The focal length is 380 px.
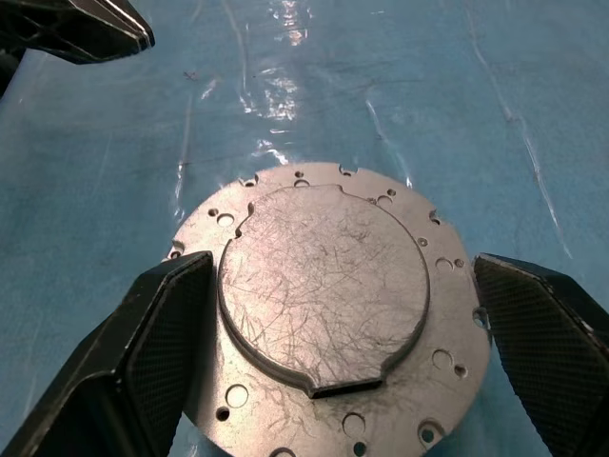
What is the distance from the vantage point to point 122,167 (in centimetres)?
20.3

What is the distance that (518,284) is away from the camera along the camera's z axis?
0.08m

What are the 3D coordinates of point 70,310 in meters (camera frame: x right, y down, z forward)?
(-0.100, 0.034, 0.158)

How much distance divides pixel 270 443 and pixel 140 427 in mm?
27

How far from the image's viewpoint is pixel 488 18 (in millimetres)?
248

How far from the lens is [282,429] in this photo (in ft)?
0.25

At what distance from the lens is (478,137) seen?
19.1 cm

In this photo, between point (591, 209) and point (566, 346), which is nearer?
point (566, 346)

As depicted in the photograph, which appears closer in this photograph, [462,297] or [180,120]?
[462,297]

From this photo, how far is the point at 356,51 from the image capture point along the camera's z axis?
24.0 cm

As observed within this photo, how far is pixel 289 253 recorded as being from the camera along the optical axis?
0.10 metres

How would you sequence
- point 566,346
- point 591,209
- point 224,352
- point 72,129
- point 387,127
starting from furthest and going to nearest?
point 72,129, point 387,127, point 591,209, point 224,352, point 566,346

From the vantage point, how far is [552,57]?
22.0 cm

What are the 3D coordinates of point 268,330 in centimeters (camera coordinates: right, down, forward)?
(-0.8, 2.3, 8.5)

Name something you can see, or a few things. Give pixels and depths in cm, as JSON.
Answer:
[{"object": "lid", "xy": [328, 305], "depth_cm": 8.9}]

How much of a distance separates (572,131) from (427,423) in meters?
0.18

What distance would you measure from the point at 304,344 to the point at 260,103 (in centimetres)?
17.2

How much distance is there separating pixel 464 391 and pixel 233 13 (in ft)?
0.96
